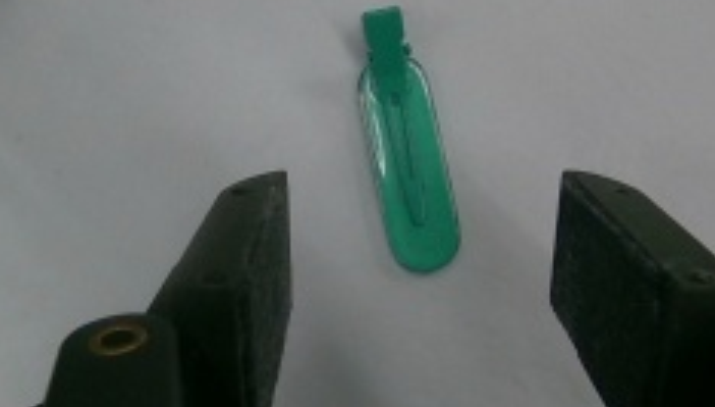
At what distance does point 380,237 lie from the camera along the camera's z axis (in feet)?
0.458

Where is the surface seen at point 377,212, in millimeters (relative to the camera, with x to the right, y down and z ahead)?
(4, 2, 140)

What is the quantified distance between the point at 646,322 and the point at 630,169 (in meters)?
0.069

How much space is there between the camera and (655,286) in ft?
0.242

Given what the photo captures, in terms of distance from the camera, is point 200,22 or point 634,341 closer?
point 634,341

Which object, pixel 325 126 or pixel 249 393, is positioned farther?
pixel 325 126

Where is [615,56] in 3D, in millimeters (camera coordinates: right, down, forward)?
(55, -31, 138)

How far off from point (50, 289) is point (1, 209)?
0.80 inches

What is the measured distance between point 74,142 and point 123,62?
20mm

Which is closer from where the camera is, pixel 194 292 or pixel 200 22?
pixel 194 292

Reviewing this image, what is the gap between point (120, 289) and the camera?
142mm

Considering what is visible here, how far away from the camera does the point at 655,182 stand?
137 mm

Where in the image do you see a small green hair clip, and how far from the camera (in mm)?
(407, 163), 136 mm

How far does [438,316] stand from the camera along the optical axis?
139 mm

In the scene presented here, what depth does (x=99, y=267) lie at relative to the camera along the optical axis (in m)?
0.142

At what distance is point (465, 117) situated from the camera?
13.9cm

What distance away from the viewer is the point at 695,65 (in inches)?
5.41

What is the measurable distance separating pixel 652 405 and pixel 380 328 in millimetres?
69
